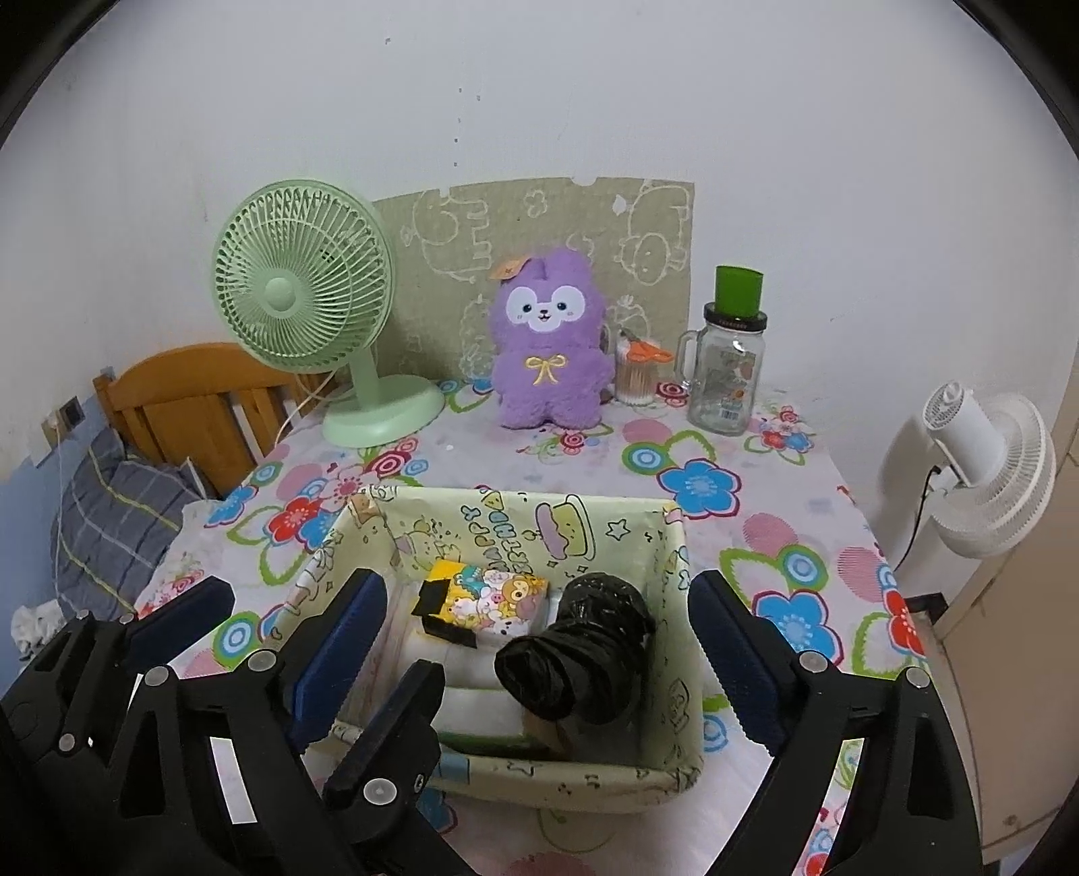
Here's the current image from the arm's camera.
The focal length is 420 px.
the purple plush toy at <550, 351> real width ... 135 mm.
closest between the green desk fan at <303, 296> and the yellow cartoon-printed tissue pack at <486, 599> ... The yellow cartoon-printed tissue pack.
distance from camera to the purple plush toy at <550, 351> ... 444 mm.
distant one of the paper-lined box at <667, 774>, the worktop at <775, 511> ... The worktop.
